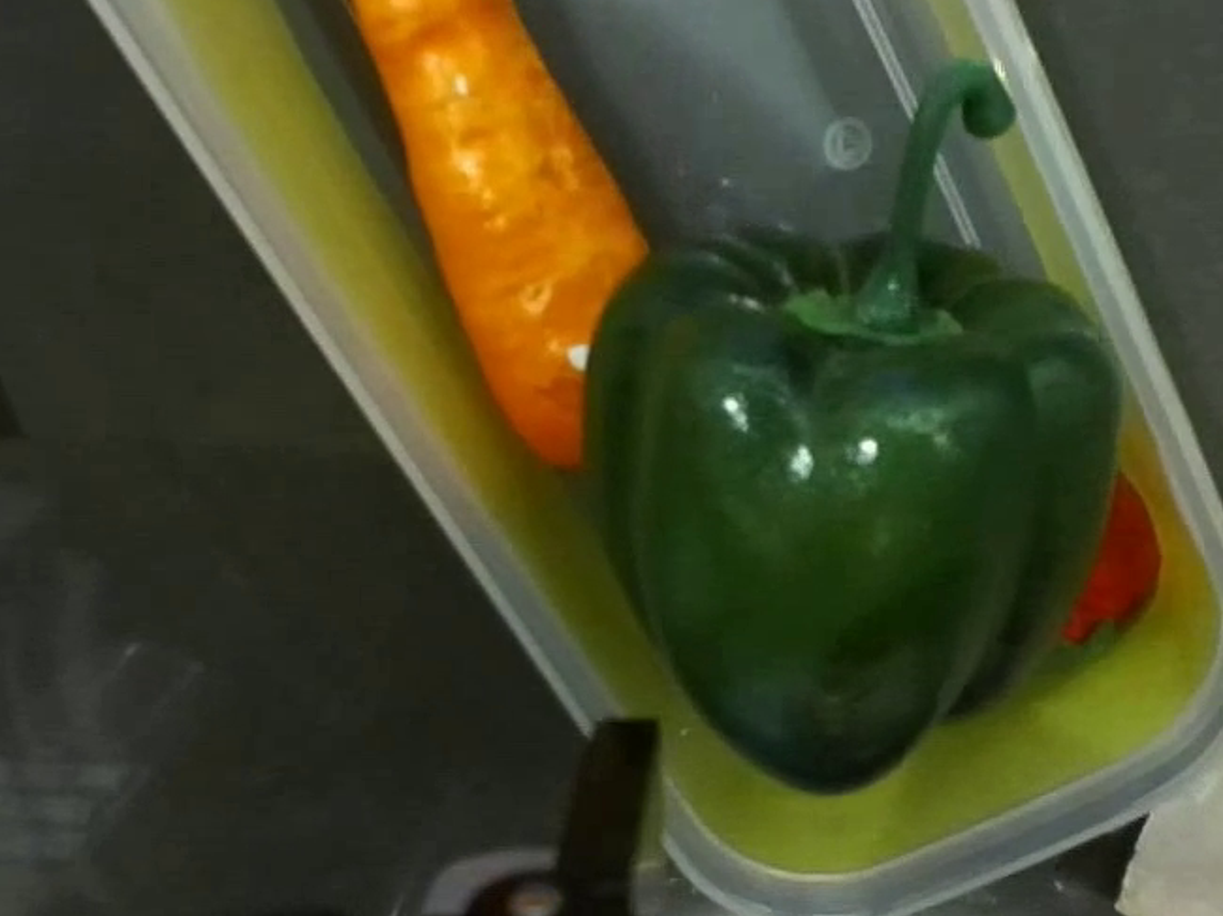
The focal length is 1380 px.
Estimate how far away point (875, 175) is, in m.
0.27
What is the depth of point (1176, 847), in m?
0.31
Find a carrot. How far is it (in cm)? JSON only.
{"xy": [527, 219], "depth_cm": 23.0}
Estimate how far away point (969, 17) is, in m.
0.25
